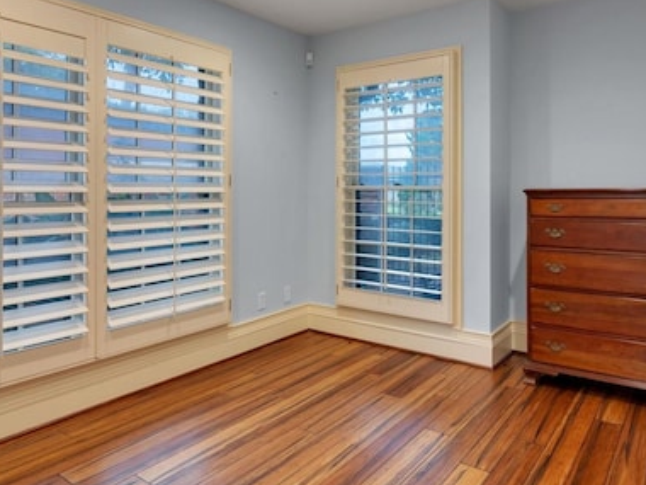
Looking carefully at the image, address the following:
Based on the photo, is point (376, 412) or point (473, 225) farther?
point (473, 225)

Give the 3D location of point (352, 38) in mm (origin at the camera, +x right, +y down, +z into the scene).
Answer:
(241, -1642, 3897)

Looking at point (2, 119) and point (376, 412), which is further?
point (376, 412)

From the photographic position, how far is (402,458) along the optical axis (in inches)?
91.5

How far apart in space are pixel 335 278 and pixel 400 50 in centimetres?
186

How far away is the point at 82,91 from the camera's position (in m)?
2.61

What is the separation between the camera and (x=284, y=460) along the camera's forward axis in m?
2.32

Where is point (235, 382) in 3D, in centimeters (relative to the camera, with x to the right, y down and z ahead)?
(-54, 85, 323)

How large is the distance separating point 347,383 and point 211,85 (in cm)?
213

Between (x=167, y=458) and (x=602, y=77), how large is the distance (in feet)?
11.1

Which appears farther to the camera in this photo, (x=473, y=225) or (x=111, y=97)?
(x=473, y=225)

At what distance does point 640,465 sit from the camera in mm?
2242

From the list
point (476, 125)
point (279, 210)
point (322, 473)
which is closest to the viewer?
point (322, 473)

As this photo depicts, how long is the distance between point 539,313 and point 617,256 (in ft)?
1.86

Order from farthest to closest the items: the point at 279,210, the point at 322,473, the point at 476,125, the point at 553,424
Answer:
the point at 279,210
the point at 476,125
the point at 553,424
the point at 322,473

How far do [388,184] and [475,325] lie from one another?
117 cm

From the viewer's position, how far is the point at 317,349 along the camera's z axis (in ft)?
12.6

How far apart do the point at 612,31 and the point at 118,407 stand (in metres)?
3.79

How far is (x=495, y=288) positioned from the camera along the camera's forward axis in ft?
11.4

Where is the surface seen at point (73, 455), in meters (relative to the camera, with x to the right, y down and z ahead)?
(-1.11, 0.94, 2.39)

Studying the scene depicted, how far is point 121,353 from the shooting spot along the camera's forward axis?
295cm

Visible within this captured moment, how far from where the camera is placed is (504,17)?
3.43m

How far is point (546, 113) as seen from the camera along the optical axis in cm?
345
